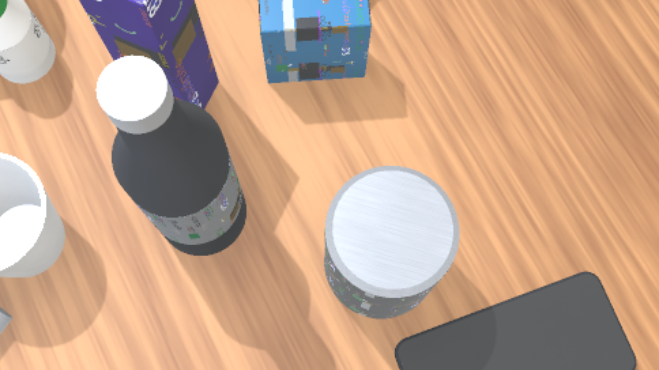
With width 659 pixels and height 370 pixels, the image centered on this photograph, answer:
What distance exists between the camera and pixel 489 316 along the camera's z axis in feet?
1.839

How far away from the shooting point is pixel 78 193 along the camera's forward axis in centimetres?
58.7

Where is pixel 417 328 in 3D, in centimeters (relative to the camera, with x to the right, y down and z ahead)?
(5.7, 9.3, 56.6)

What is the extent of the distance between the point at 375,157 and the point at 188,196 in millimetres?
189

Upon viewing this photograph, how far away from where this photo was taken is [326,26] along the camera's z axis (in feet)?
1.731

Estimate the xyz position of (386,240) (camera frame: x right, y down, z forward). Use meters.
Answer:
(0.031, 0.030, 0.469)

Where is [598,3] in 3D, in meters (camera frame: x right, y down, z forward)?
(0.199, -0.134, 0.628)

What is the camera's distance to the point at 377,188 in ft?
1.563

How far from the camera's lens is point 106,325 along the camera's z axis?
0.564m

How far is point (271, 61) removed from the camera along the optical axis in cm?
57.2

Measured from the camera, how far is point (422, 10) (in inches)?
24.63

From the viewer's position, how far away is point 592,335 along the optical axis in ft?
1.831

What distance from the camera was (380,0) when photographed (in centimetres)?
62.7
